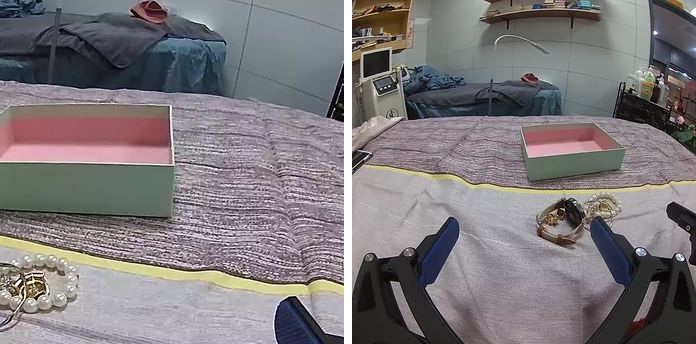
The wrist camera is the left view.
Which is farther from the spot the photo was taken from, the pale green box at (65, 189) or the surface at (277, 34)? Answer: surface at (277, 34)
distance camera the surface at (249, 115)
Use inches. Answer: 20.0
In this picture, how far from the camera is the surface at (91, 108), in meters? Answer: 0.387
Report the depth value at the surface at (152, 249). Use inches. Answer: 9.9
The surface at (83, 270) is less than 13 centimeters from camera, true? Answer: no
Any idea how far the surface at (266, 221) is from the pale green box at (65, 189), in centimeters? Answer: 17.1
